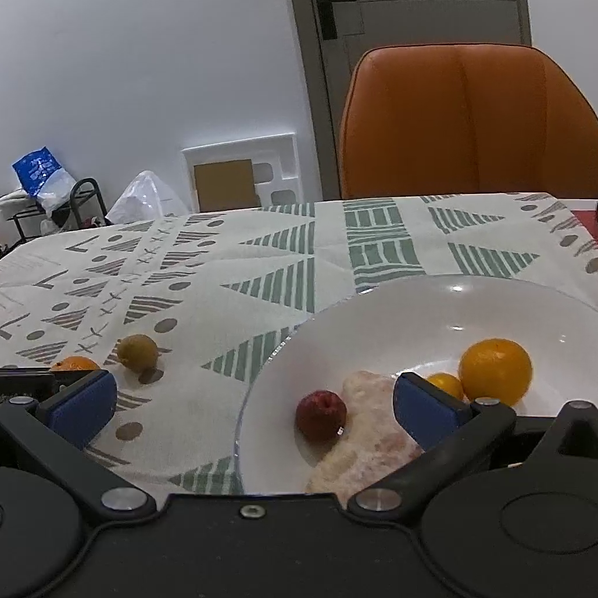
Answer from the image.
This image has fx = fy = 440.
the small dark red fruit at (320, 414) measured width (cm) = 2.5
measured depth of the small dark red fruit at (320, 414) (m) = 0.193
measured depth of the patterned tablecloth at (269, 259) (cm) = 37.6
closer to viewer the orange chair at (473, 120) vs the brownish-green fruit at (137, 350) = brownish-green fruit
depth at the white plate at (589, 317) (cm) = 18.5
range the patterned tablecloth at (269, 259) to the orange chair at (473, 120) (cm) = 49.7
